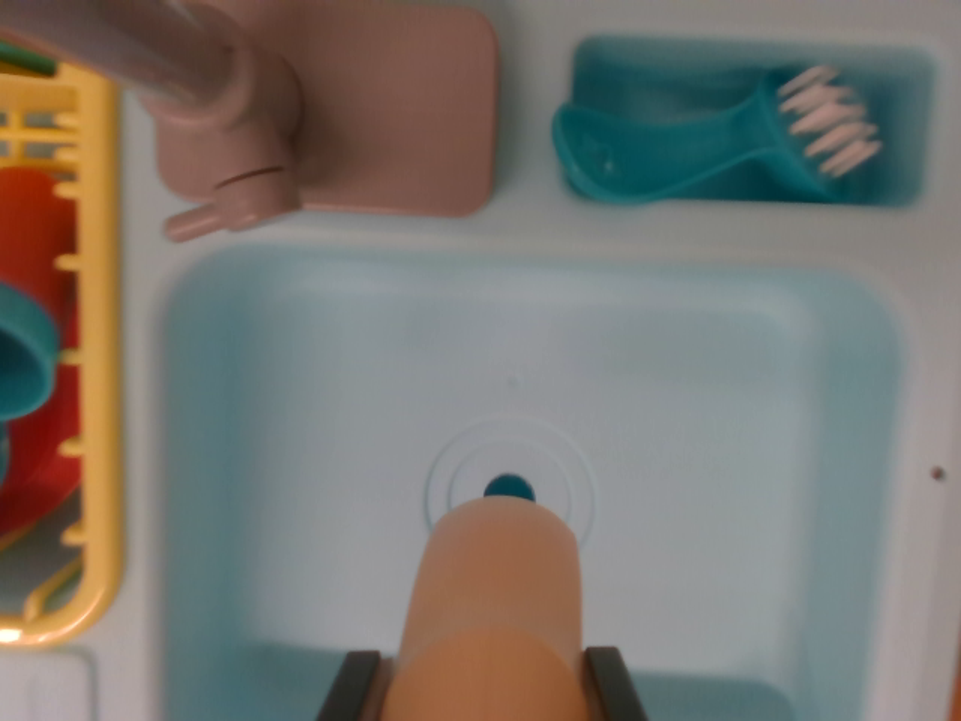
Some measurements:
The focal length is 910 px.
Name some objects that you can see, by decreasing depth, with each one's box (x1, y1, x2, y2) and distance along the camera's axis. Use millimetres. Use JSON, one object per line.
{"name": "light blue toy sink", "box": [164, 246, 901, 721], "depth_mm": 309}
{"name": "red cup", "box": [0, 314, 81, 536], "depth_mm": 299}
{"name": "red cup", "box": [0, 168, 75, 421], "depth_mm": 254}
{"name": "teal scrub brush", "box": [553, 66, 881, 204], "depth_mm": 248}
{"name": "yellow dish rack", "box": [0, 65, 123, 647], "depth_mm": 237}
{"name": "brown toy faucet", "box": [0, 0, 499, 240], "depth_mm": 194}

